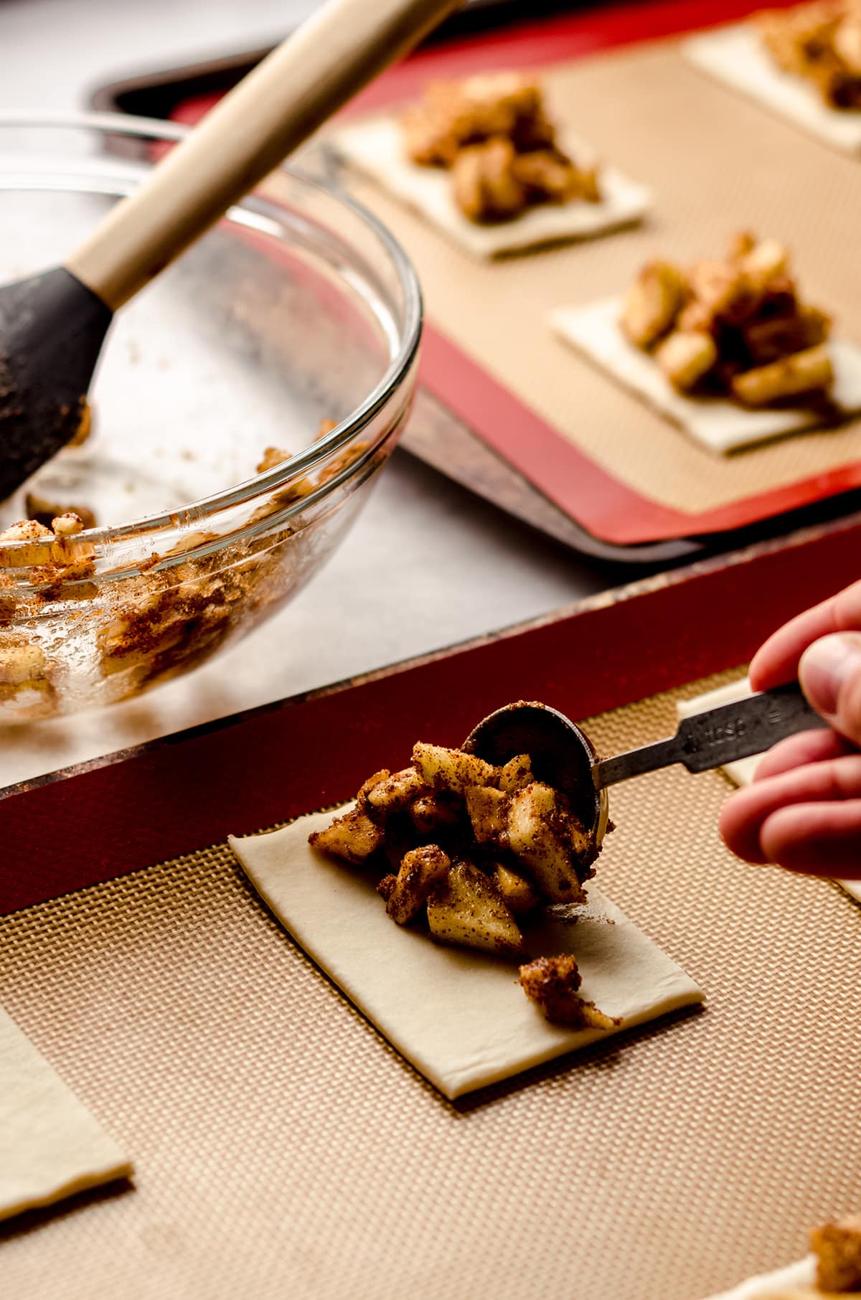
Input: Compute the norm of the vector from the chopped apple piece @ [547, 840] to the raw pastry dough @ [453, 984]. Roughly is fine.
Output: 3 centimeters
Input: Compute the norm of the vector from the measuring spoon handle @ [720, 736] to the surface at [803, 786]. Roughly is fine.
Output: 3 centimeters
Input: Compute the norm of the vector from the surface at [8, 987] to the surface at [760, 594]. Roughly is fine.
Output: 21 centimeters
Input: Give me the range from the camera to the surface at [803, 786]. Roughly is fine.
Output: 41 centimeters
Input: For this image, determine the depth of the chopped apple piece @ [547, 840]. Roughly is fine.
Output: 44 centimeters
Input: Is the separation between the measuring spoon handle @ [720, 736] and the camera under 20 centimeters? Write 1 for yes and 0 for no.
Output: 0
